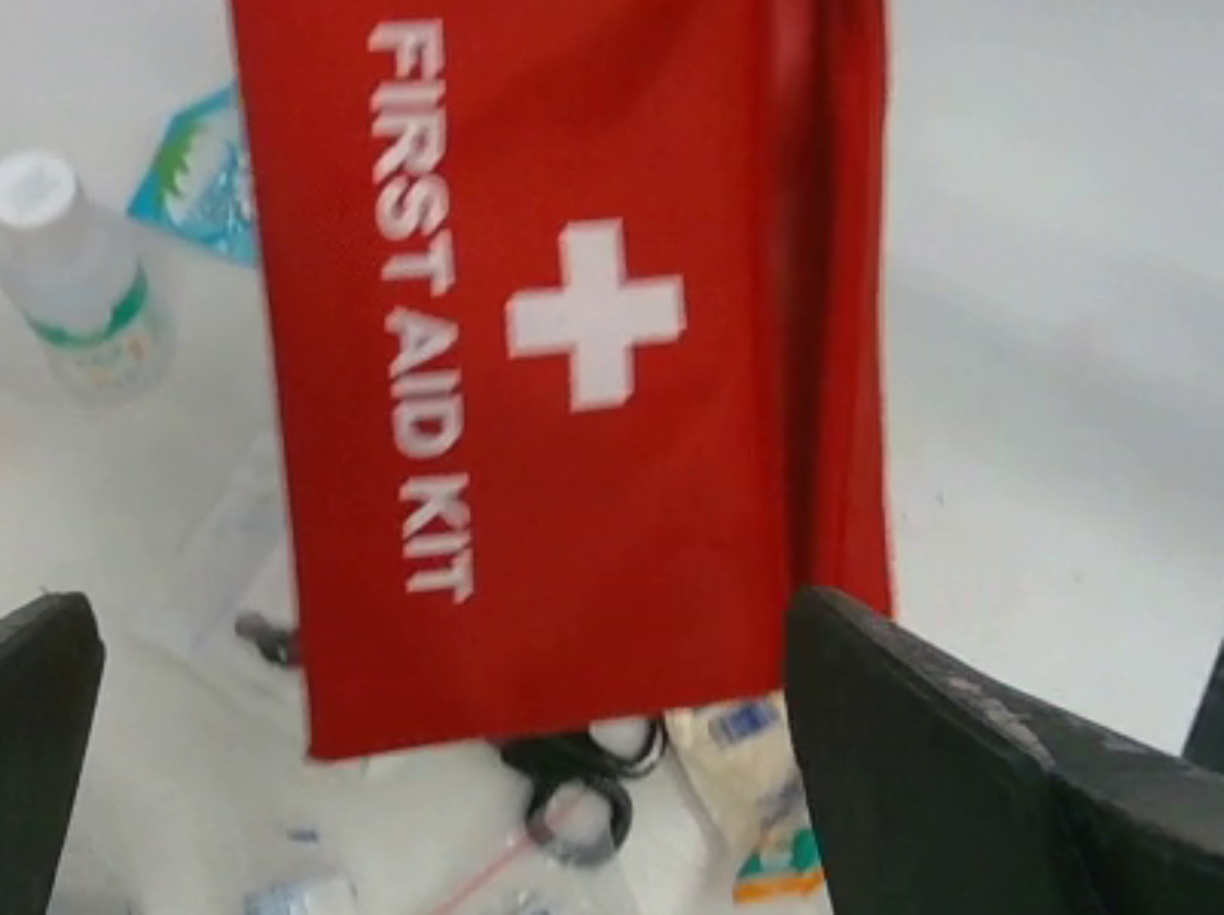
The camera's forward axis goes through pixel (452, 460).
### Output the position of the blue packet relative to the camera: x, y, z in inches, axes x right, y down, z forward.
(-3.9, -4.1, 18.2)

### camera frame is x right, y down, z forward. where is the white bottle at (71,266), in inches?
(-4.7, -2.4, 14.8)

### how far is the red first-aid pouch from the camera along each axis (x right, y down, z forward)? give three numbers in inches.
(0.9, -2.6, 9.2)

